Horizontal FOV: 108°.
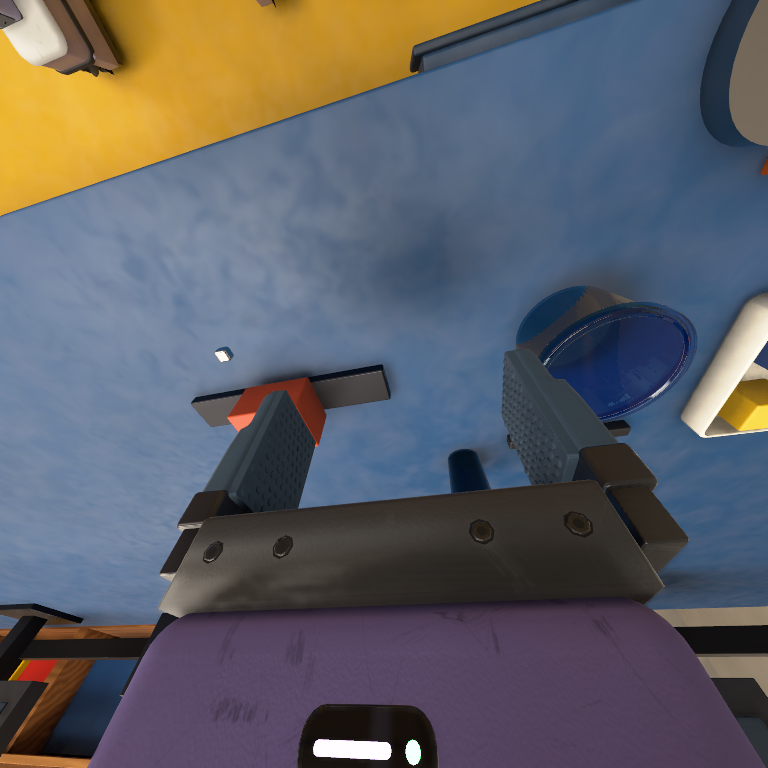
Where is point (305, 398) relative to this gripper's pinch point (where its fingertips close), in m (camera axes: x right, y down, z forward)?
(-0.081, 0.005, 0.135)

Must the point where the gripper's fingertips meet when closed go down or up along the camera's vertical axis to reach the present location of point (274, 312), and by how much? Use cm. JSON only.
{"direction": "up", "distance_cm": 7.4}

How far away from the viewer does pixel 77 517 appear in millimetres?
509

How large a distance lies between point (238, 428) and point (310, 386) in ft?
0.25

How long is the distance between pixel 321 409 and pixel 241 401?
7.8 centimetres

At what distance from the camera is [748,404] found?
26.3 cm

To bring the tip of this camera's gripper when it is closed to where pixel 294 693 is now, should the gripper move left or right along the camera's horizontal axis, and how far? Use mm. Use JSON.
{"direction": "left", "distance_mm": 20}

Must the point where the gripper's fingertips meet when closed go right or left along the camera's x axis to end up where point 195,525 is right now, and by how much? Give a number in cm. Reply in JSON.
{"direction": "left", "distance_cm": 6.0}

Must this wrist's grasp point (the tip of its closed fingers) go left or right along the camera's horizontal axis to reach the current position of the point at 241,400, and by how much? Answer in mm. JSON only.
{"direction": "left", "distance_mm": 146}

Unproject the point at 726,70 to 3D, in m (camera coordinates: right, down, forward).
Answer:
(0.180, -0.164, 0.146)

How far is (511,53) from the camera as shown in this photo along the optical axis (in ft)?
0.51

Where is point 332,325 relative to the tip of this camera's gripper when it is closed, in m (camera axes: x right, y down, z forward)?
(-0.054, -0.063, 0.128)

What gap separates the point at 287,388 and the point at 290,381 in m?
0.01

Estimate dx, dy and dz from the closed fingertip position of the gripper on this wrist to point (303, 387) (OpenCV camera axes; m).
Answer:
(-0.083, -0.006, 0.137)

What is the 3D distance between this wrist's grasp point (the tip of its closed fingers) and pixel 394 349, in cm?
14.8

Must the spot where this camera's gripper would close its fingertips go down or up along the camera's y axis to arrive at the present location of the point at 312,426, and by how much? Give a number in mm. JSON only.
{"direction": "down", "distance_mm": 32}

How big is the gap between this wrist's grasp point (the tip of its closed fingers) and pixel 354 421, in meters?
0.21

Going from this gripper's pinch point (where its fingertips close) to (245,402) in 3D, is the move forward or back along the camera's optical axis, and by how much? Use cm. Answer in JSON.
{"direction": "forward", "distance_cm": 13.8}

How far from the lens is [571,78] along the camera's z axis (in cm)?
15.9

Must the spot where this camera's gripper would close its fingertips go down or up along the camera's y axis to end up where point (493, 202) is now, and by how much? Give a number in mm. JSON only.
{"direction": "up", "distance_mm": 137}
